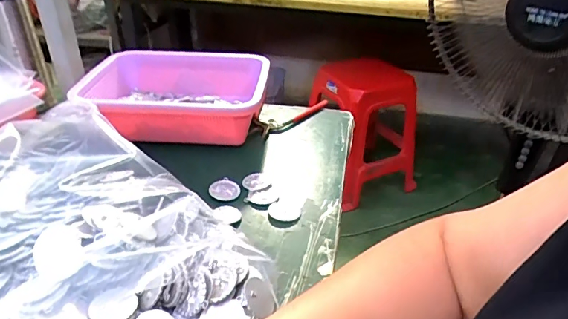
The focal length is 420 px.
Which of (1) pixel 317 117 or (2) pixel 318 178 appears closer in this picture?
(2) pixel 318 178

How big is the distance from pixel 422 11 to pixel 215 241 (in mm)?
1143

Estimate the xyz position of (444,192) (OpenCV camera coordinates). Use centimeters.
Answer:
(61.3, 12.6, 160.1)

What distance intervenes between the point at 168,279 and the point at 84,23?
1.684 metres

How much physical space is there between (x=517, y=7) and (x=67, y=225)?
1.916ft

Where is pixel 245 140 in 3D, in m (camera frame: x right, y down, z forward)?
(-0.055, -0.027, 0.609)

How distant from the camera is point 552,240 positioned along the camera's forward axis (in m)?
0.207

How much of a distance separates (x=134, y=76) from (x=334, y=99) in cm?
90.6

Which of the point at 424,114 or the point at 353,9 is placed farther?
the point at 424,114

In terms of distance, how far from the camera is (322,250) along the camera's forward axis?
0.447m

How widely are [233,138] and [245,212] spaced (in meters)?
0.130

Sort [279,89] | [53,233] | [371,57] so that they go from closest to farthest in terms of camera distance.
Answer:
[53,233] → [371,57] → [279,89]

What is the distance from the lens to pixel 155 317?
351 mm

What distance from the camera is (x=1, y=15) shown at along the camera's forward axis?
0.600 metres

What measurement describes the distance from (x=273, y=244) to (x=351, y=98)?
3.496 ft

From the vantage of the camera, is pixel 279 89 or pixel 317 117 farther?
pixel 279 89

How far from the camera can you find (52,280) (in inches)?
13.71

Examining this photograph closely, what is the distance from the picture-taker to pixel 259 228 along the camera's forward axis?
1.537ft

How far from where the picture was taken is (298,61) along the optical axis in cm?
212.7

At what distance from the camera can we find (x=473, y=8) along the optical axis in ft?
3.777

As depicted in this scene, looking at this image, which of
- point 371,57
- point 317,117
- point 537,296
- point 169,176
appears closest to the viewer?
point 537,296

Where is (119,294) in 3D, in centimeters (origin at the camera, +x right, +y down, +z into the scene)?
(-14.3, 11.8, 36.4)

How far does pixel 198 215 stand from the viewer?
0.421 m
